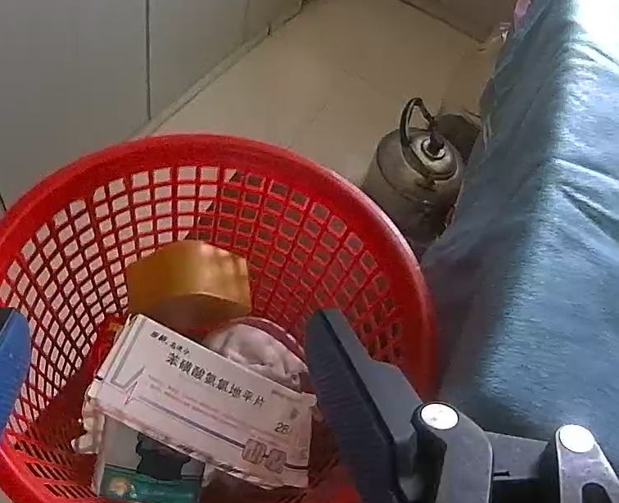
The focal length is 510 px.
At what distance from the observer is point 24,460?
0.544 ft

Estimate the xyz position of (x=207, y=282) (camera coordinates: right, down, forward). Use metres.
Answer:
(-0.056, 0.017, 0.275)

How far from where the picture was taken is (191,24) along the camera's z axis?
953 millimetres

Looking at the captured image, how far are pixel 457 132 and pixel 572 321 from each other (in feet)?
3.255

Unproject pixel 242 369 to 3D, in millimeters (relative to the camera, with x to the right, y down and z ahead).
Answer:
(-33, 62, 260)

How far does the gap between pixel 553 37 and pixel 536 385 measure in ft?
0.935

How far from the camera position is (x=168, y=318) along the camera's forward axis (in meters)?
0.281

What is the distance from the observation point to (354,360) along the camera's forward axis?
0.100 metres

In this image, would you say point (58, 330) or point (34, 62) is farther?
point (34, 62)

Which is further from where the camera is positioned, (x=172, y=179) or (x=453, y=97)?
(x=453, y=97)

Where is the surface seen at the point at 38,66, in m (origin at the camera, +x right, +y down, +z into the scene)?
(-0.392, -0.272, 0.626)

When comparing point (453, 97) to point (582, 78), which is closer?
point (582, 78)

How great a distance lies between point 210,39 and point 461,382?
1096 mm

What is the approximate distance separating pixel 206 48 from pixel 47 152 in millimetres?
490

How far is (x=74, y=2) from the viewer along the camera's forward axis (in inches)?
24.20

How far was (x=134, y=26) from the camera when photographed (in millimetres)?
786

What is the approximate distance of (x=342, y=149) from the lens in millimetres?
1198

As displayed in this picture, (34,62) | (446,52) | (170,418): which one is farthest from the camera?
(446,52)

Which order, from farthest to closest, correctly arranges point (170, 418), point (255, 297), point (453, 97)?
1. point (453, 97)
2. point (255, 297)
3. point (170, 418)

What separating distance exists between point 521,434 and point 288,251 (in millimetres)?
181

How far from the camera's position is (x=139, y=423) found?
22.3 centimetres

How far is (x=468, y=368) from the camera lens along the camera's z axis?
15.5 cm

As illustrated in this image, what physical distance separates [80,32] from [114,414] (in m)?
0.666
